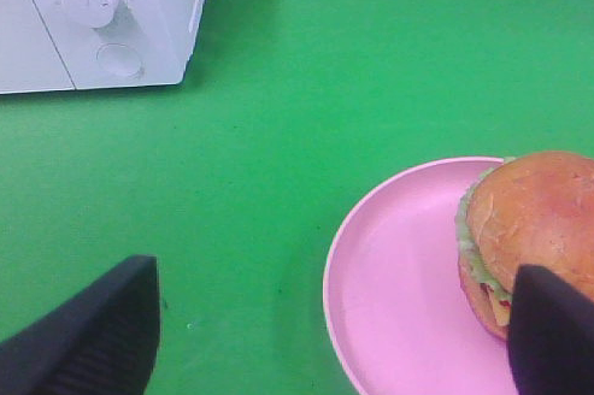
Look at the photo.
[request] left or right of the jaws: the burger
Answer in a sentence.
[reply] Aligning the TCP with the burger requires a shift to the right.
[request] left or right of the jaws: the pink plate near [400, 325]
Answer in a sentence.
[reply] Aligning the TCP with the pink plate requires a shift to the right.
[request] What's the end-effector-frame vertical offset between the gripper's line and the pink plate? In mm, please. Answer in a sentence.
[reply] In the gripper frame, the vertical correction needed to align with the pink plate is 170 millimeters down.
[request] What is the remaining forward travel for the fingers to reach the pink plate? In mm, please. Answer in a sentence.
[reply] The pink plate lies ahead of the gripper tips, along the gripper axis, by 213 millimeters.
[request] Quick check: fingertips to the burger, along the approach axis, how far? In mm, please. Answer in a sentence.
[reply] The along-axis distance from the fingertips to the burger works out to 168 millimeters.
